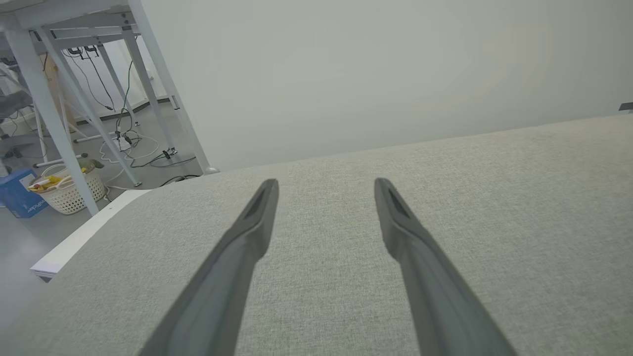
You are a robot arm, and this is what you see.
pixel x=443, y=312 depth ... 5.5 centimetres
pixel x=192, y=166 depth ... 130.8 centimetres
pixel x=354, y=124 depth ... 62.4 centimetres
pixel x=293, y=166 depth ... 40.1 centimetres
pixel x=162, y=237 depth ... 29.5 centimetres
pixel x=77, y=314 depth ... 22.1 centimetres
